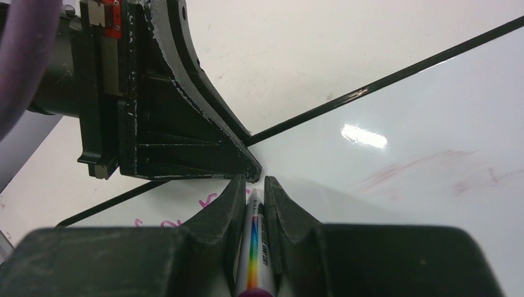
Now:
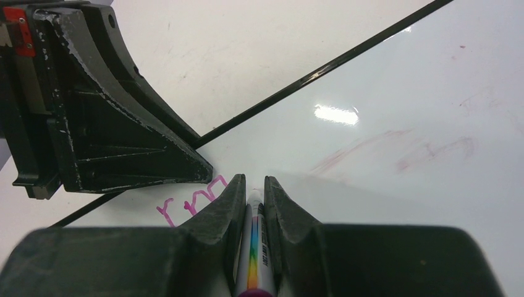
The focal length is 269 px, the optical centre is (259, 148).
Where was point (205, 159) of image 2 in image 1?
[255, 158]
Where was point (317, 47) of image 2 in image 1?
[358, 60]
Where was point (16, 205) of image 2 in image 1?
[45, 185]
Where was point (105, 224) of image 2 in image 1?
[144, 214]
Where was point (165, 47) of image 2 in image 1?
[204, 47]
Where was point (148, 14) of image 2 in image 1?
[190, 13]
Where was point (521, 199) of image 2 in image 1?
out of view
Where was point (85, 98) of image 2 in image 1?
[151, 83]
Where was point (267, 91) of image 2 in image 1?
[303, 99]
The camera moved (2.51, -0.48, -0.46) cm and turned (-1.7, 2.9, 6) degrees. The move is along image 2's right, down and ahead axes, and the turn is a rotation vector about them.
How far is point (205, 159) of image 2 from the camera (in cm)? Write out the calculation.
Same point in image 1: (255, 158)
Lens distortion: small
Corrected for the turn = (255, 158) rotated by (1.7, -2.9, -6) degrees = (242, 151)
Parallax in x = 242 - 205 = 37 px
Pixels from centre = 242 - 259 = -17 px
Depth = (focal length * move right - pixels from centre * move ahead) / parallax = (269 * 2.51 - (-17) * (-0.46)) / 37 = (675.19 - 7.82) / 37 = 667.37 / 37 = 18.0 cm
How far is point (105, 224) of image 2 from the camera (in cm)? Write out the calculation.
Same point in image 1: (144, 214)
Lens distortion: small
Corrected for the turn = (144, 214) rotated by (1.7, -2.9, -6) degrees = (136, 220)
Parallax in x = 136 - 105 = 31 px
Pixels from centre = 136 - 259 = -123 px
Depth = (focal length * move right - pixels from centre * move ahead) / parallax = (269 * 2.51 - (-123) * (-0.46)) / 31 = (675.19 - 56.58) / 31 = 618.61 / 31 = 20.0 cm
